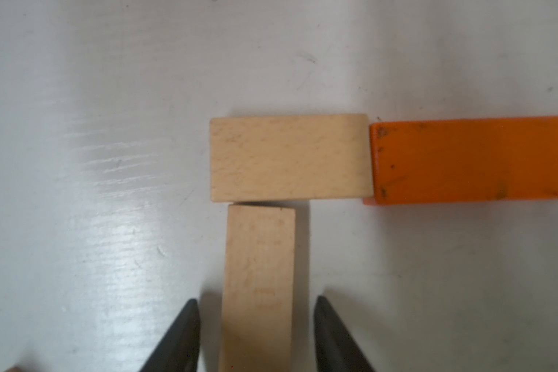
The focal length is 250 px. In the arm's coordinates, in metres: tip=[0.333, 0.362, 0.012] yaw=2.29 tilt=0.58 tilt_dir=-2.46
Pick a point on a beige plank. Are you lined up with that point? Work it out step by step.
Beige plank: pixel (259, 255)
Where the gripper would land: (250, 315)
Offset right in the picture ≈ 0.003 m
Offset up in the picture ≈ 0.022 m
Picture right, in the arm's axes = (cos(yaw), sin(yaw)) = (cos(2.29), sin(2.29)) = (-0.659, 0.752)
Picture up, in the arm's axes = (-sin(yaw), cos(yaw)) = (-0.752, -0.659)
Move = offset right * picture right + offset up * picture up = 0.003 * (-0.659, 0.752) + 0.022 * (-0.752, -0.659) = (-0.019, -0.012) m
Goal = tip + move = (0.333, 0.362) + (-0.019, -0.012) = (0.314, 0.350) m
Distance to move = sqrt((-0.019)^2 + (-0.012)^2) = 0.022 m
Lined up (within 0.02 m)? 0.022 >= 0.02, so no
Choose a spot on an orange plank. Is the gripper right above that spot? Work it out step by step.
Orange plank: pixel (479, 160)
Where the gripper would land: (250, 315)
Offset right in the picture ≈ 0.084 m
Offset up in the picture ≈ 0.054 m
Picture right, in the arm's axes = (cos(yaw), sin(yaw)) = (cos(2.29), sin(2.29)) = (-0.659, 0.752)
Picture up, in the arm's axes = (-sin(yaw), cos(yaw)) = (-0.752, -0.659)
Move = offset right * picture right + offset up * picture up = 0.084 * (-0.659, 0.752) + 0.054 * (-0.752, -0.659) = (-0.096, 0.028) m
Goal = tip + move = (0.333, 0.362) + (-0.096, 0.028) = (0.237, 0.390) m
Distance to move = sqrt((-0.096)^2 + 0.028^2) = 0.100 m
Lined up (within 0.02 m)? 0.100 >= 0.02, so no
